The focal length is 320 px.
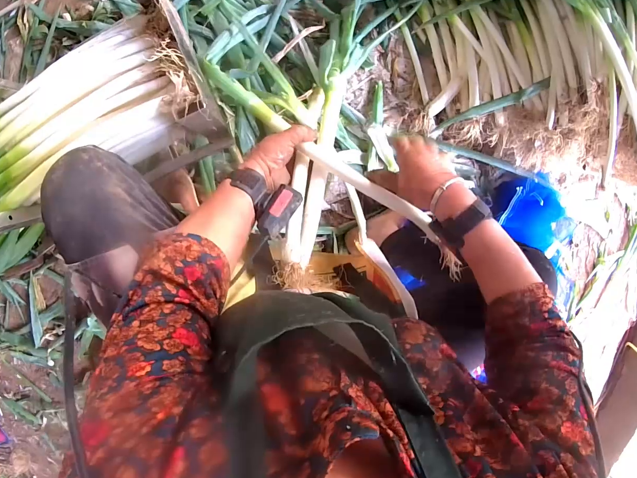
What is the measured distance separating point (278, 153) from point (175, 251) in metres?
0.198

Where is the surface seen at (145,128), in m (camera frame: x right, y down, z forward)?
(-0.226, -0.156, 0.373)

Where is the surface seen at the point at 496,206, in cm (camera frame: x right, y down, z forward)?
(46.1, -9.5, 73.9)

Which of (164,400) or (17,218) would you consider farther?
(17,218)

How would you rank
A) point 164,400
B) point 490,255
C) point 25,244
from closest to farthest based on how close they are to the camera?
point 164,400 < point 490,255 < point 25,244

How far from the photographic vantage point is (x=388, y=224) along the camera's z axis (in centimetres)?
68.1

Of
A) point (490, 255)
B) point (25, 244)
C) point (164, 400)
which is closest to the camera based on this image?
point (164, 400)

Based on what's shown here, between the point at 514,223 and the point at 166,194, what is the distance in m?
0.815

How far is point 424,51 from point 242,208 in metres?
0.649

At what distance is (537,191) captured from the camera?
662 mm

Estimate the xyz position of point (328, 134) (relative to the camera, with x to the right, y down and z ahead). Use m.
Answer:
(0.019, -0.163, 0.487)

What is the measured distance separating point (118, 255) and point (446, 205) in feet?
1.212

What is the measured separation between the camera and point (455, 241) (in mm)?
362

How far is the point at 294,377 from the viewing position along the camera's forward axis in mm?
191

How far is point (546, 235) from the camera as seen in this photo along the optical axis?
70.8cm

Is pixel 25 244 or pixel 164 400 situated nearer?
pixel 164 400

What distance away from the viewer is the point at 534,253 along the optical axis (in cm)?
39.6

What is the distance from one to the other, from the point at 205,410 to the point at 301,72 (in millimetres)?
699

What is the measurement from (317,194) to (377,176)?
90 mm

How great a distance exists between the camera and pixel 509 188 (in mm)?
735

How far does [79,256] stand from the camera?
0.279m

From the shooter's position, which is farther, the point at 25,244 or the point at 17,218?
the point at 25,244

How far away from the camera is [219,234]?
13.22 inches
